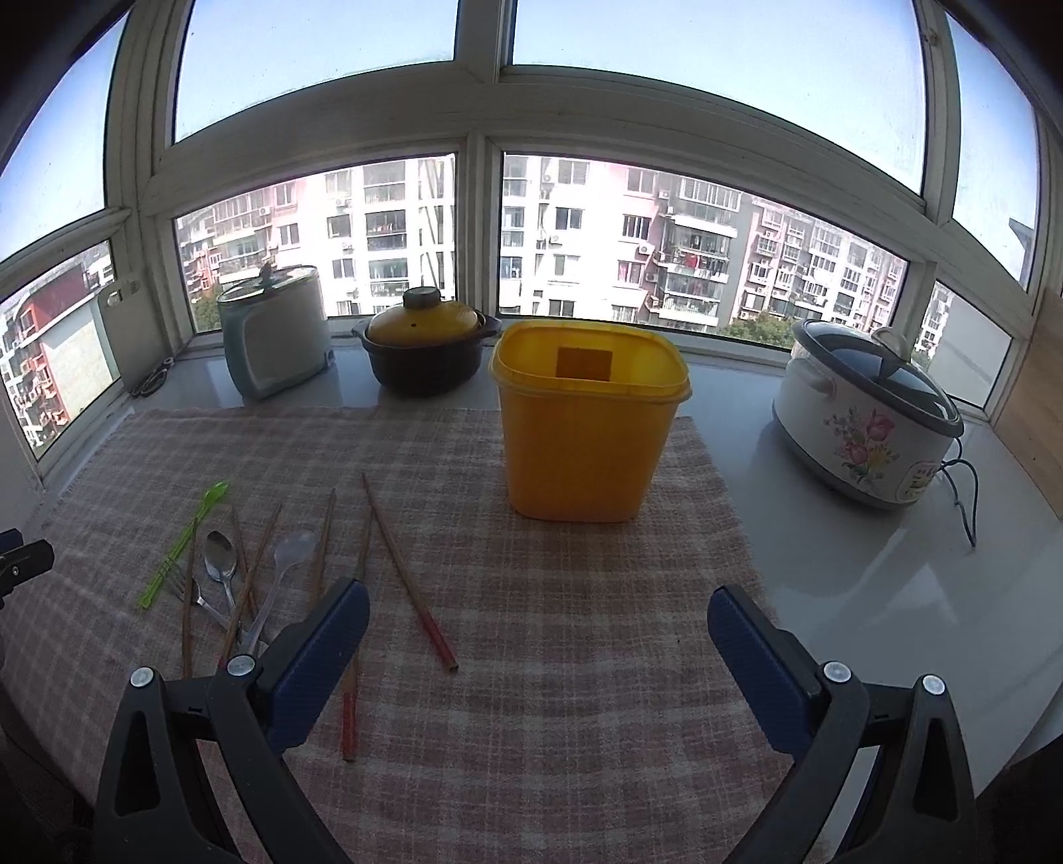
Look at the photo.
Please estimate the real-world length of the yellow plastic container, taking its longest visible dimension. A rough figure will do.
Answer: 0.17 meters.
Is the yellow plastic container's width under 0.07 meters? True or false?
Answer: False.
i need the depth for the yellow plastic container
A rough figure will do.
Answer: 0.26 meters.
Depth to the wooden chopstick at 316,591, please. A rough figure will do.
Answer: 0.28 meters.
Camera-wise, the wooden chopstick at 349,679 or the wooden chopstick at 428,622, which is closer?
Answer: The wooden chopstick at 349,679.
